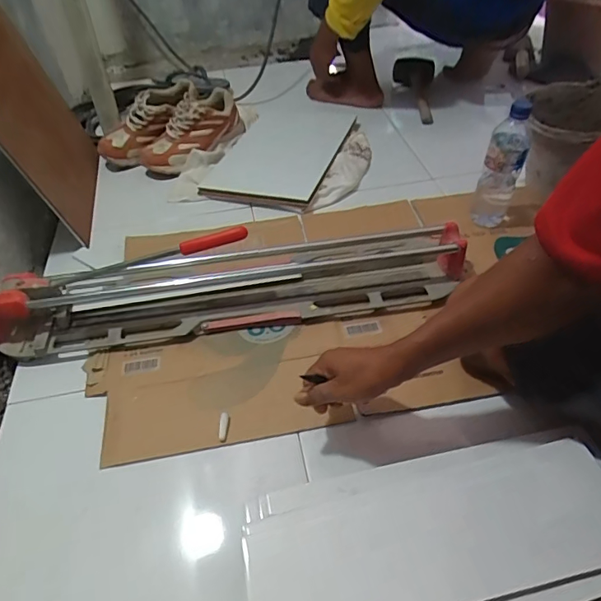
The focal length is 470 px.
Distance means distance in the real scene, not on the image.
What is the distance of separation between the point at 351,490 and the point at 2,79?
843 mm

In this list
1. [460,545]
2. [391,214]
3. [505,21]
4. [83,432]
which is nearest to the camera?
[460,545]

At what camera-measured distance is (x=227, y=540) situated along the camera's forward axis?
0.53 metres

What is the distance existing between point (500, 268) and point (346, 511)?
0.30m

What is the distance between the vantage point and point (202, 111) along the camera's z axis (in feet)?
3.71

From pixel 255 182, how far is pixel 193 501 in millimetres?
977

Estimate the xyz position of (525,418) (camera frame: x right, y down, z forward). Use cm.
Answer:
(30.1, 15.8, 62.9)

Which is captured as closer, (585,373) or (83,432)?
(585,373)

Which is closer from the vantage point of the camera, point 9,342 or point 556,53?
point 9,342

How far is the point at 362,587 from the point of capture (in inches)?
17.77

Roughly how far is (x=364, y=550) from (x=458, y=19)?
1422 mm

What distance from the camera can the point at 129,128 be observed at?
44.79 inches

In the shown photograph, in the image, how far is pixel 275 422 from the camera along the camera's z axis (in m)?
0.64

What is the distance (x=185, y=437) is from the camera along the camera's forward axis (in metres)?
0.63

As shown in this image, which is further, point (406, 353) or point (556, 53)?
point (556, 53)

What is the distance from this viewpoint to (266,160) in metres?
1.37

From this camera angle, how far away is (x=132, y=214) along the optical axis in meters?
1.02

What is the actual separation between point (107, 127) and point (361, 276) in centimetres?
85.5

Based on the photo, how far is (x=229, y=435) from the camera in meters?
0.62

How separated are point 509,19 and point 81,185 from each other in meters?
1.17

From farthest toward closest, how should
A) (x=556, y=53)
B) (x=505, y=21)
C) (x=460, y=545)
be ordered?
(x=556, y=53)
(x=505, y=21)
(x=460, y=545)

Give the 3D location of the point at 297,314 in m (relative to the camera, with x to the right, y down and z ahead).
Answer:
(-0.005, 0.022, 0.754)

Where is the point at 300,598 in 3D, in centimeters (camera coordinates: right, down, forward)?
(0.0, 28.4, 44.9)
